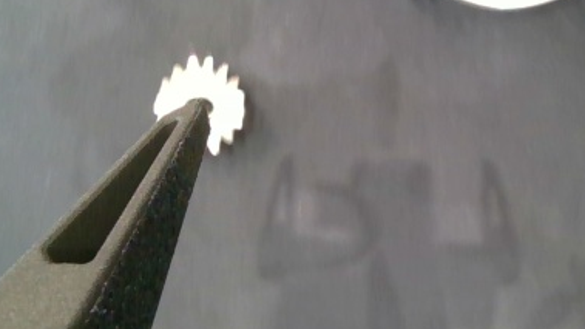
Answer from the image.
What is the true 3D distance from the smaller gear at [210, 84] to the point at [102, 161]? About 76 mm apart.
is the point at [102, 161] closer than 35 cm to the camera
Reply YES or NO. YES
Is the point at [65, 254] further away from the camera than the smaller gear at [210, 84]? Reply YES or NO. NO
